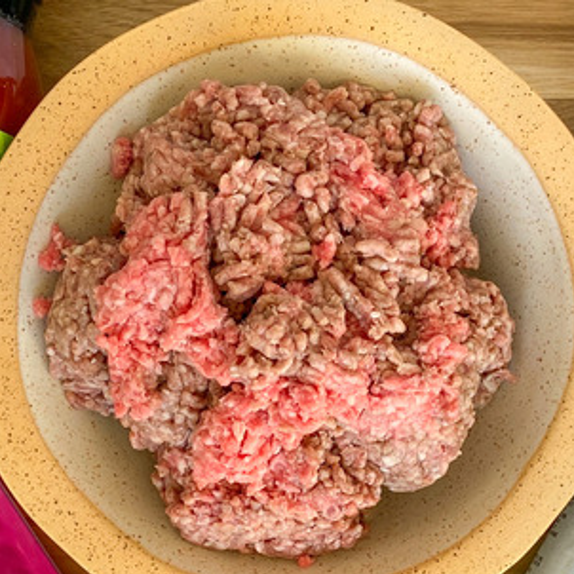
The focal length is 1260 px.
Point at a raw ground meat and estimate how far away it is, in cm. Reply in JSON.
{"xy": [282, 310], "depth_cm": 37.2}
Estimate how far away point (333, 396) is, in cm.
37.3
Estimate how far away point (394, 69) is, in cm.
41.4
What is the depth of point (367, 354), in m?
0.371
